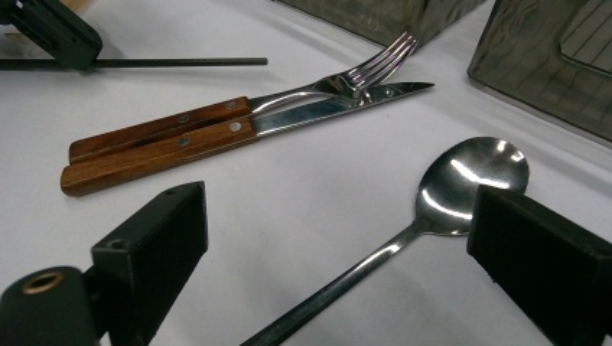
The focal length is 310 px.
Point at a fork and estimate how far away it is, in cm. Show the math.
Pixel: (342, 84)
Endpoints: (107, 155), (407, 55)
Apparent span = √((407 - 107)² + (155 - 55)²) = 316 px
Actual span ≈ 17.7 cm
Distance from the camera = focal length × actual span / apparent span = 310 × 17.7 / 316 = 17.4 cm
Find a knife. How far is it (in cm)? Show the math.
Pixel: (95, 173)
Endpoints: (61, 184), (391, 84)
Apparent span = √((391 - 61)² + (184 - 84)²) = 345 px
Actual span ≈ 18.0 cm
Distance from the camera = focal length × actual span / apparent span = 310 × 18.0 / 345 = 16.2 cm
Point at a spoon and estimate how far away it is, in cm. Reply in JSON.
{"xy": [485, 162], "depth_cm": 12.9}
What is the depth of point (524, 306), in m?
0.073
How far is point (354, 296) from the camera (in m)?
0.118
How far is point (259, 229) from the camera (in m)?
0.138
